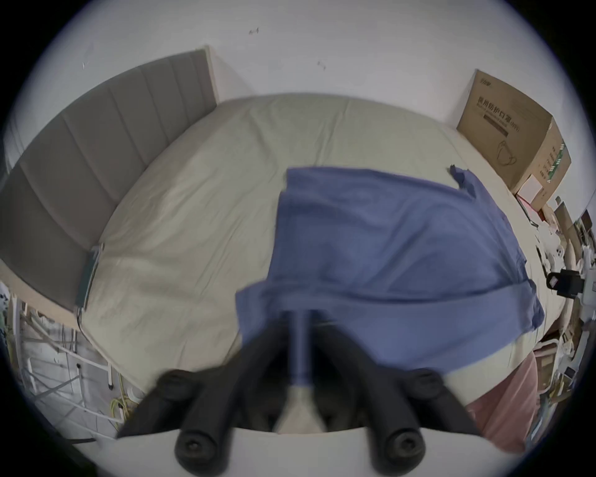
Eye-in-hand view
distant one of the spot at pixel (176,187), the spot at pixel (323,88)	the spot at pixel (323,88)
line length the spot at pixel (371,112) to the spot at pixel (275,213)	66.9 cm
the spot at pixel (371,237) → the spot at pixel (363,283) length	6.8 cm
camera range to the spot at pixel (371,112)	57.2 cm
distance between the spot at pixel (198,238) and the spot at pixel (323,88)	97.2 cm
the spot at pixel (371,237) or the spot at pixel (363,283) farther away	the spot at pixel (371,237)
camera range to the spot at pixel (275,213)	27.3 cm
